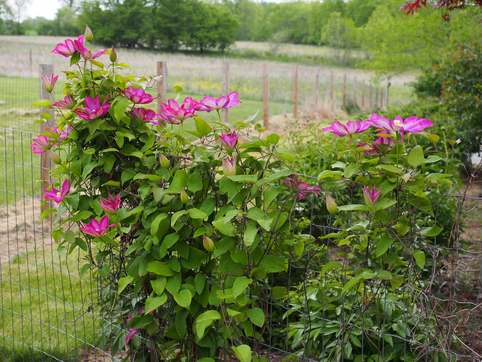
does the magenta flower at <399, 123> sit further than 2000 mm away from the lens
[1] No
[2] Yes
[1] No
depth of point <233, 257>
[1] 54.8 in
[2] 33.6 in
[1] 54.8 in
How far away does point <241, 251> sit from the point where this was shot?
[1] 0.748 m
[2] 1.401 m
[2] 1.401 m
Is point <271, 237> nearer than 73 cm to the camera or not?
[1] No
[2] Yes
[1] No
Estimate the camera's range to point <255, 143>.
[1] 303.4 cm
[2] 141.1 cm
[2] 141.1 cm
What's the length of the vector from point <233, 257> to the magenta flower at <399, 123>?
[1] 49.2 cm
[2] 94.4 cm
[1] 49.2 cm
